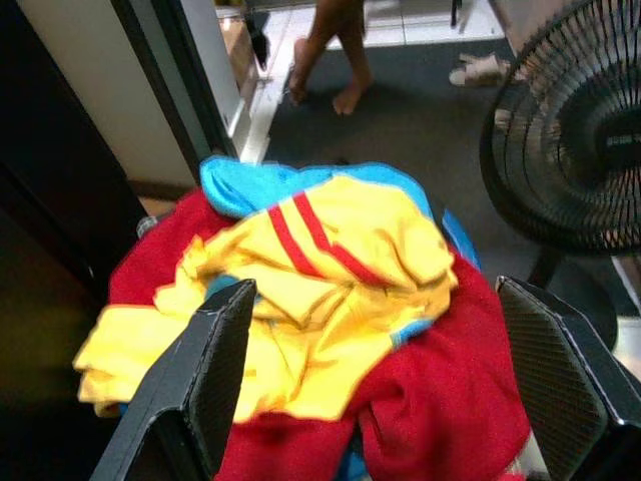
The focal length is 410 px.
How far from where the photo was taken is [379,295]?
30.1 centimetres

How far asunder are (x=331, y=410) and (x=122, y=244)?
27.8 centimetres

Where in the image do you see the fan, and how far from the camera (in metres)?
[576,129], 0.473 metres

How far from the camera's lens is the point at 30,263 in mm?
281

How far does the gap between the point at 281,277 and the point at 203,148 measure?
913mm

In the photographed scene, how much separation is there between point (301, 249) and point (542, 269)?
1.951ft

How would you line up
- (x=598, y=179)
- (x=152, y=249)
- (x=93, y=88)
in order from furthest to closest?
(x=93, y=88)
(x=598, y=179)
(x=152, y=249)

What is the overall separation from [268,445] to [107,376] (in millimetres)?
132

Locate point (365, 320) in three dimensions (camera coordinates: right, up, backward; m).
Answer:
(0.029, -0.056, -0.294)

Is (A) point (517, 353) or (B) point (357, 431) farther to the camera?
(B) point (357, 431)

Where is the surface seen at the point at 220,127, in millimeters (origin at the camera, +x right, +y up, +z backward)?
(-284, 315, -1118)

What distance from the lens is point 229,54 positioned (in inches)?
48.27

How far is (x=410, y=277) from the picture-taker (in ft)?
0.995

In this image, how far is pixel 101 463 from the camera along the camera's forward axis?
6.1 cm

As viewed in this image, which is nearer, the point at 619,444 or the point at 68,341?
the point at 619,444

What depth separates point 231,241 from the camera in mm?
310

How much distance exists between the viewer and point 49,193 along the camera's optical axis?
31.9cm

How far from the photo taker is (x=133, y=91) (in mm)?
901
